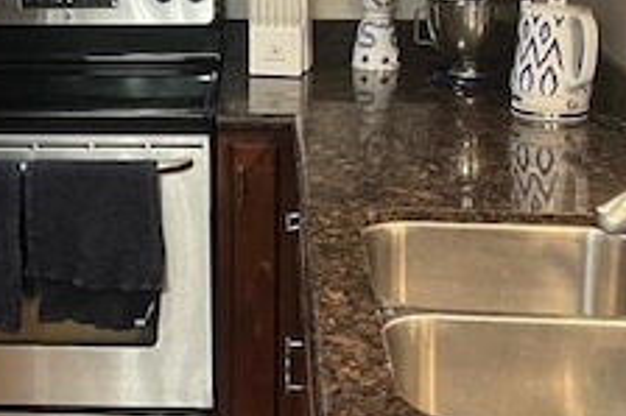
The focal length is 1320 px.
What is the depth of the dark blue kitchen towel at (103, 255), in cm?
272.5
